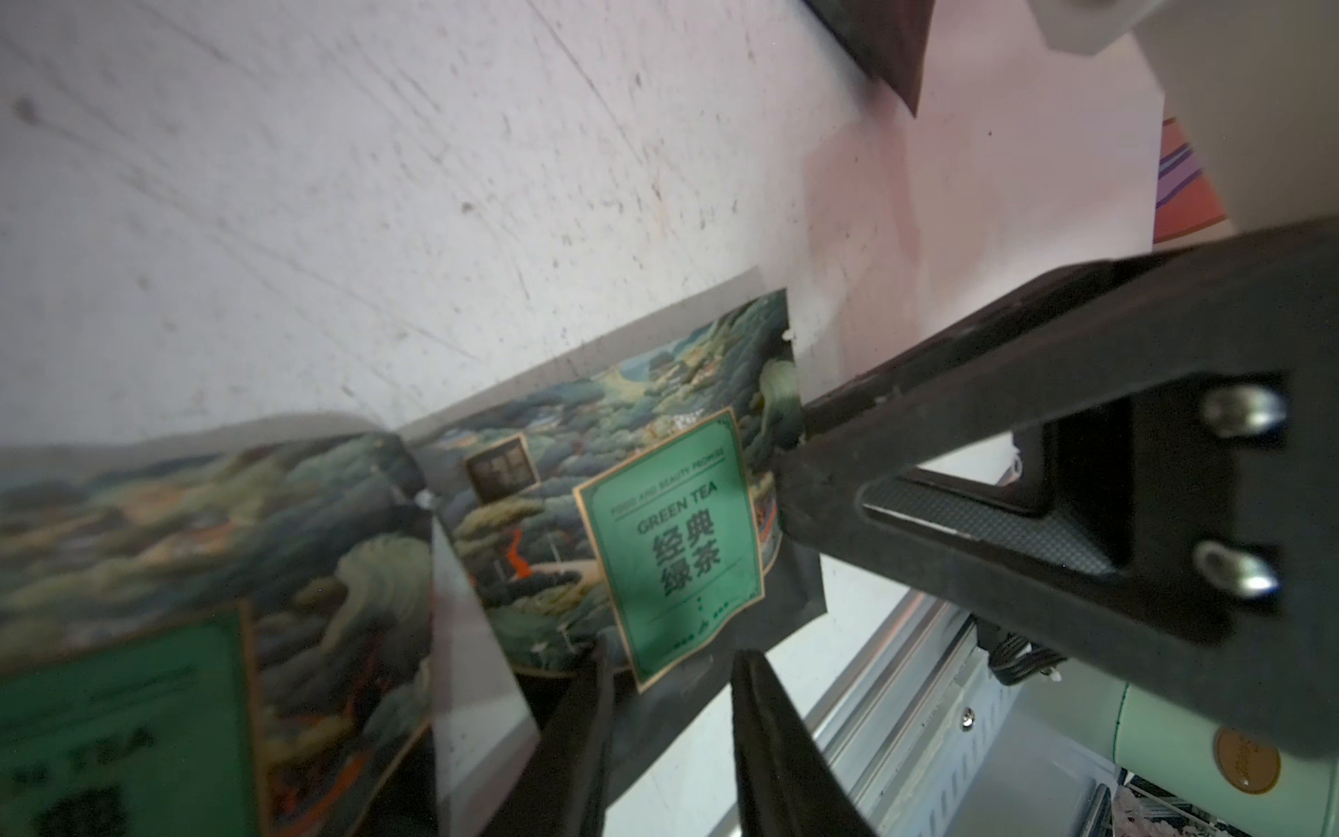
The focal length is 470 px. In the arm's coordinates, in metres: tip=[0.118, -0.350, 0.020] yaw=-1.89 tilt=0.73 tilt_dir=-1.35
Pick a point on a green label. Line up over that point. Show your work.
Green label: at (674, 566)
Spot straight below the gripper: (649, 655)
Error right in the picture: about 0.005 m
Error up in the picture: about 0.019 m
Picture right, in the arm's axes = (cos(yaw), sin(yaw)) = (cos(-1.89), sin(-1.89)) = (-0.314, -0.949)
Picture up, in the arm's axes = (-sin(yaw), cos(yaw)) = (0.949, -0.314)
Move = error right * picture right + error up * picture up = 0.005 * (-0.314, -0.949) + 0.019 * (0.949, -0.314) = (0.016, -0.011) m
Goal = tip + move = (0.118, -0.350) + (0.016, -0.011) = (0.134, -0.361) m
Length of the move = sqrt(0.016^2 + (-0.011)^2) = 0.019 m
Lined up already (within 0.02 m)? 0.019 < 0.02, so yes
